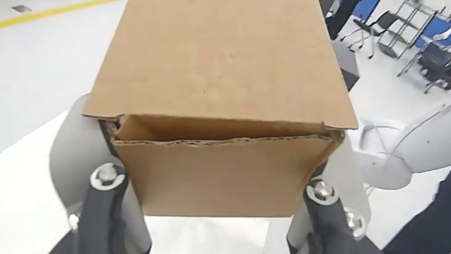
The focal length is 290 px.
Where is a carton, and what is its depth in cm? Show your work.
Pixel: (220, 85)
Edges: (88, 97), (348, 97)
Size in pixels = 348 - 88 = 260 px
Real size: about 8.4 cm
Distance = focal length * real size / size in pixels = 290 * 8.4 / 260 = 9.4 cm
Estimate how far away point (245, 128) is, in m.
0.091
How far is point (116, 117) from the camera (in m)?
0.090
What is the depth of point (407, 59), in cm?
586.1
